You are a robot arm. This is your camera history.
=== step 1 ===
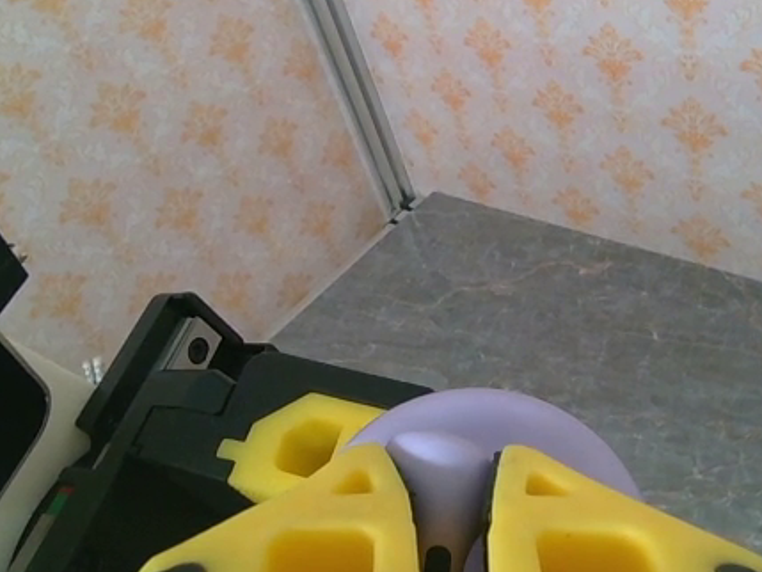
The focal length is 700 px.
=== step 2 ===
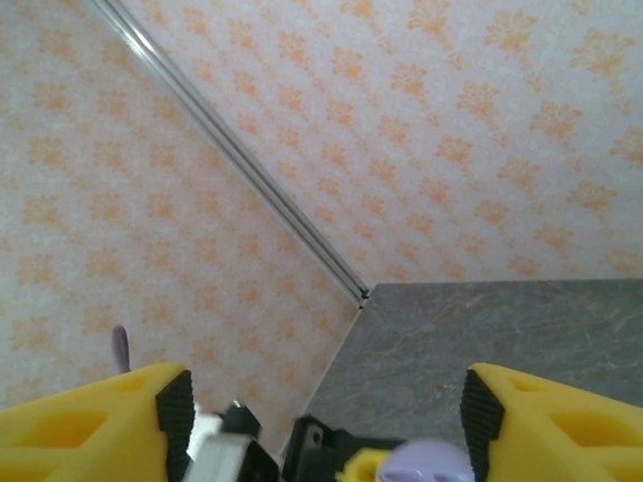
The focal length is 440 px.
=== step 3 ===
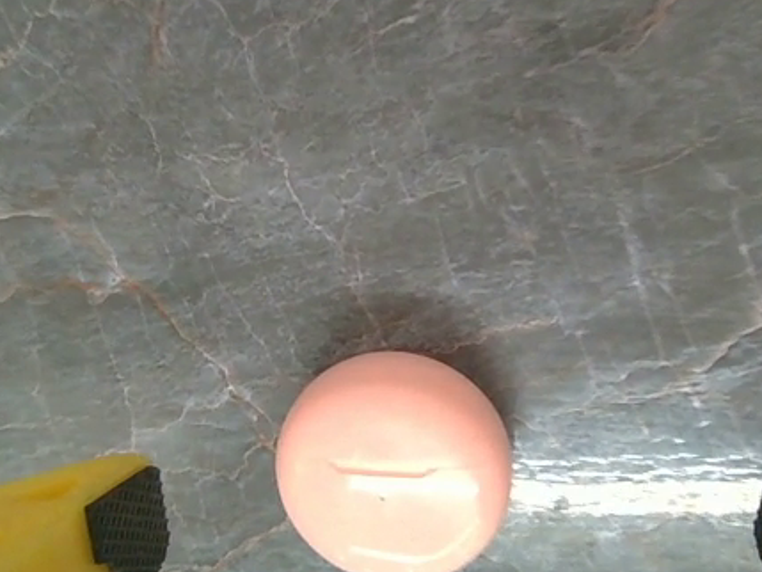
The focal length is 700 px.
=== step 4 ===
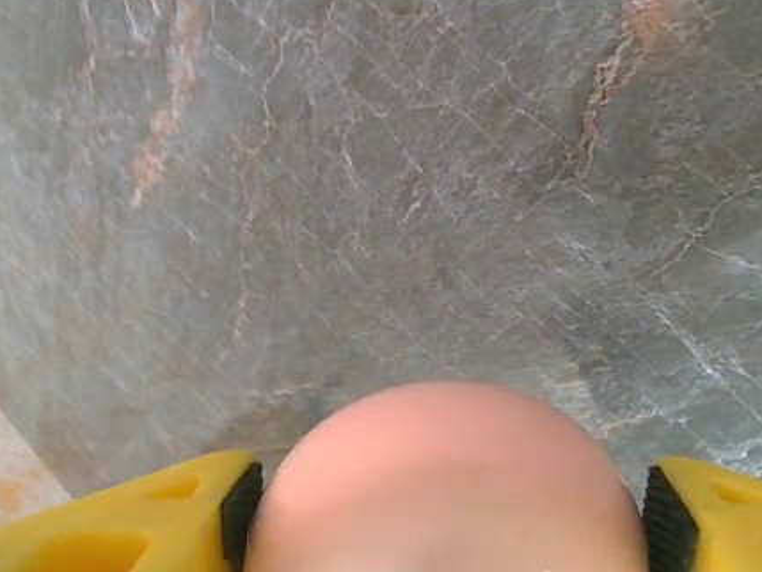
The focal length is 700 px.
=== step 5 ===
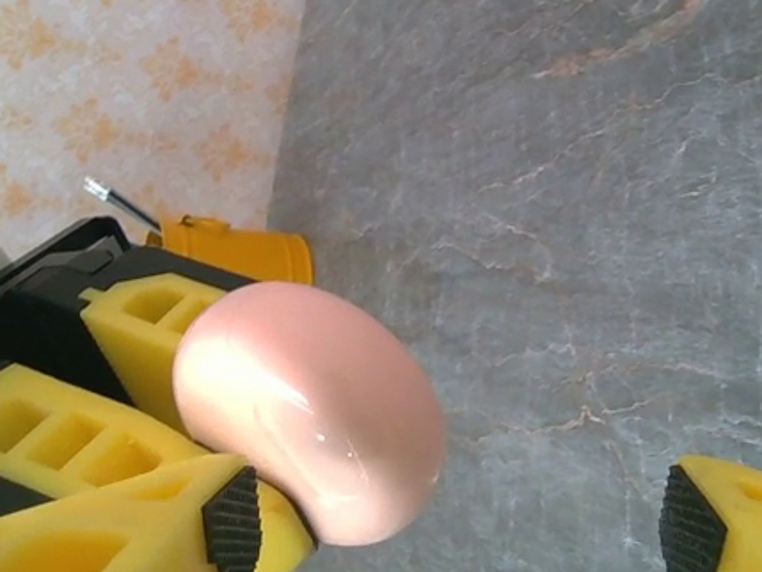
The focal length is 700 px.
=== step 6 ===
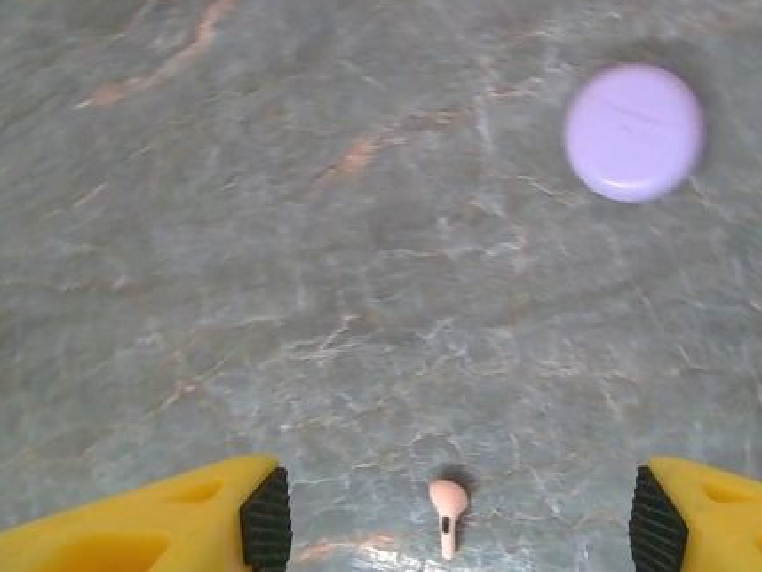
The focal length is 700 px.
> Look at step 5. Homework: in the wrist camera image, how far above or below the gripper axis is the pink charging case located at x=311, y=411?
0.4cm up in the tool frame.
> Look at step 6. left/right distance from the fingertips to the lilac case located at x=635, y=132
6.1cm right, approximately.
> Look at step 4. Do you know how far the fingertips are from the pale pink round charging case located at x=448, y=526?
1.8cm from the fingertips.
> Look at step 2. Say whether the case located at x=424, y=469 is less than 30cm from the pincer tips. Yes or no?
Yes
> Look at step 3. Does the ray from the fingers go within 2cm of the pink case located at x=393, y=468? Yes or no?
No
